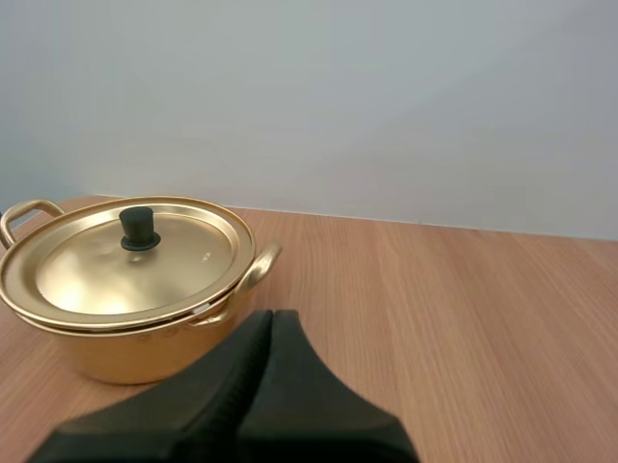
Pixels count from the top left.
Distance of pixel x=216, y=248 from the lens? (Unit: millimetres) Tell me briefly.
284 mm from the camera.
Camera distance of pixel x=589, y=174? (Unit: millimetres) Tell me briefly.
Close to 462 mm.
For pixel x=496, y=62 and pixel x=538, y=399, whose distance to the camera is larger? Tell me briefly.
The farther one is pixel x=496, y=62.
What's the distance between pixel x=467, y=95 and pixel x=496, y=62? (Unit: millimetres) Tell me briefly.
It comes to 42 mm.
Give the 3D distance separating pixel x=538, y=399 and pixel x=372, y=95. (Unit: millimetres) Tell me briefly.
Approximately 334 mm.
